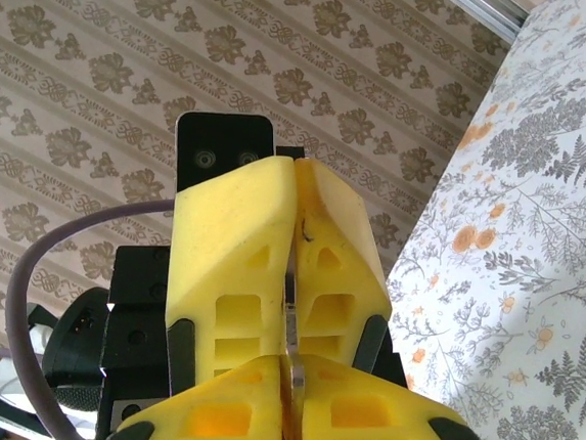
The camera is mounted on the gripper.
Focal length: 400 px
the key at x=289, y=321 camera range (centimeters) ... 8
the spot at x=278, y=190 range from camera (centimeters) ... 7
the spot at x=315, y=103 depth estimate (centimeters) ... 71
